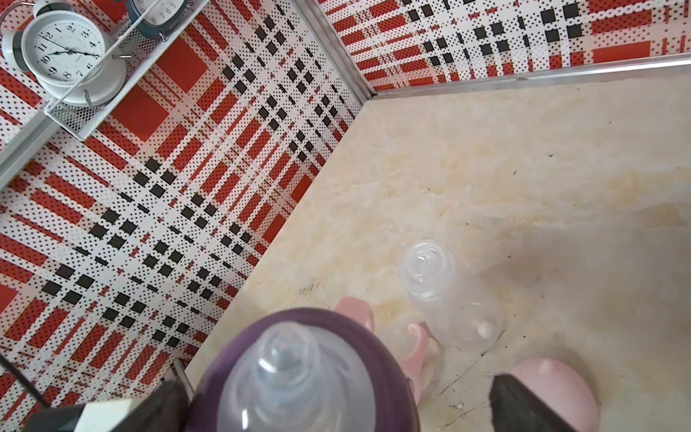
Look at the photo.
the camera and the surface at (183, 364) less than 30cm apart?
No.
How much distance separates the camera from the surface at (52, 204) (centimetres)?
52.2cm.
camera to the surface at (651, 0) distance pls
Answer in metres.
0.439m.
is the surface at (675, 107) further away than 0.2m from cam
Yes.
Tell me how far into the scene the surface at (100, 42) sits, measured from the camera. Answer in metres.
0.459m.
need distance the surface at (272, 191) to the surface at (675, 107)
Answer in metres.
0.677m.
